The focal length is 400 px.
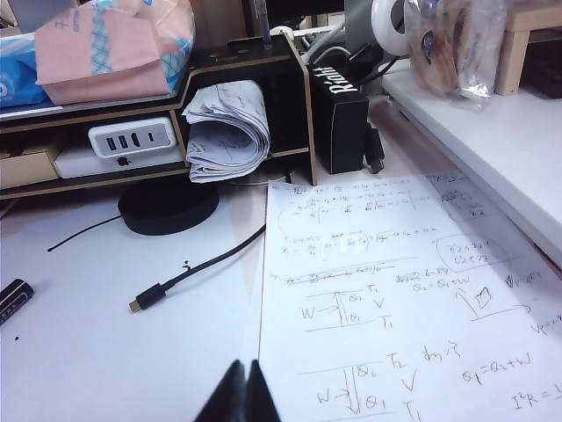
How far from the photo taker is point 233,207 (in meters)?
0.409

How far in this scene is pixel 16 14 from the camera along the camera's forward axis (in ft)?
1.464

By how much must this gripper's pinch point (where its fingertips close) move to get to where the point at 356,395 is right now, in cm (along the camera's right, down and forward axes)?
(4.9, 6.7, 13.1)

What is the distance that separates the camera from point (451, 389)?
0.733ft

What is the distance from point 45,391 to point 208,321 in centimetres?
10.8

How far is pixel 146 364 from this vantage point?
0.857ft

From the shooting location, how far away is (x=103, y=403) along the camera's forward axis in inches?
9.50

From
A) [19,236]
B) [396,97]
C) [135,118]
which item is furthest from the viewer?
[396,97]

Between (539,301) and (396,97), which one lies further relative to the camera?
(396,97)

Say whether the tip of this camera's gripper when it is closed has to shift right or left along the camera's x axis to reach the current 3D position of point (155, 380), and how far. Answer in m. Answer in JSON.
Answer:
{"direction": "left", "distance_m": 0.072}

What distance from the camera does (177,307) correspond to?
0.988 ft

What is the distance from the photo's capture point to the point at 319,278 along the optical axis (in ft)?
1.012

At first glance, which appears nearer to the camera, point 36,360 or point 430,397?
point 430,397

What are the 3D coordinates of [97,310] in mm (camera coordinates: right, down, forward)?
(-145, 77, 307)

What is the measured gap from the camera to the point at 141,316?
0.975 ft

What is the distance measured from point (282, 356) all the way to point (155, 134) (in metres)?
0.241

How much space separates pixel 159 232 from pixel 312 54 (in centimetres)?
38.4

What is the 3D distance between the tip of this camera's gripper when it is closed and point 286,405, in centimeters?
14.8

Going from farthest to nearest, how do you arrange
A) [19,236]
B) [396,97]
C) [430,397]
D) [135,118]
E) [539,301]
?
[396,97] → [19,236] → [135,118] → [539,301] → [430,397]

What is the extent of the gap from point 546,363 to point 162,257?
292 millimetres

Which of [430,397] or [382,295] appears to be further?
[382,295]

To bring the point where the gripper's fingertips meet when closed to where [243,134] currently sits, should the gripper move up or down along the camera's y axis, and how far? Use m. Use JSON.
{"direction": "up", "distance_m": 0.110}

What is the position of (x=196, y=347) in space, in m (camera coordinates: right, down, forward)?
(-0.060, 0.092, 0.268)

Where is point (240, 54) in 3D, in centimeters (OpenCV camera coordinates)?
(-5.5, -18.7, 48.1)

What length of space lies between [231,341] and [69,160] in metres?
0.261

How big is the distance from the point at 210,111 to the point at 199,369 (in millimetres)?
208

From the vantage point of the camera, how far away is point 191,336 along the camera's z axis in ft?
0.909
